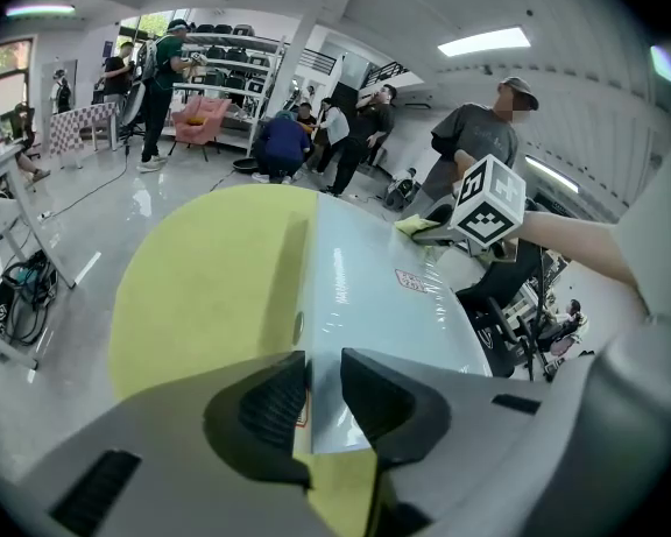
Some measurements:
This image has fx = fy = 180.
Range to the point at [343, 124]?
246.1cm

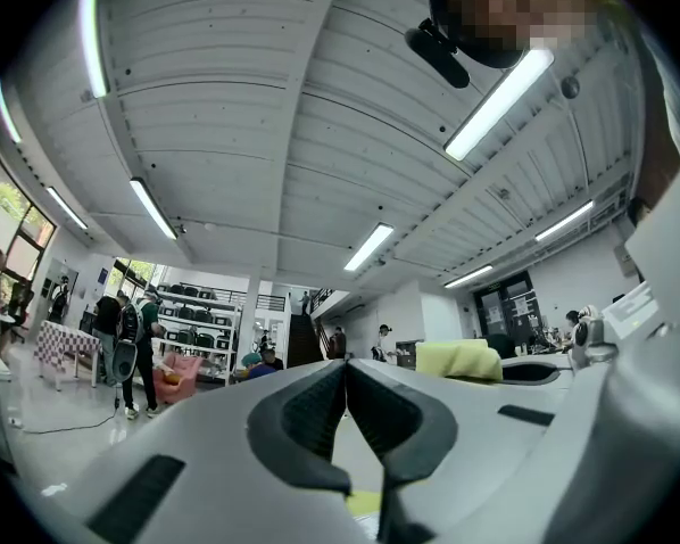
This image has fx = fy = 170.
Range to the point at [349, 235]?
269.4cm

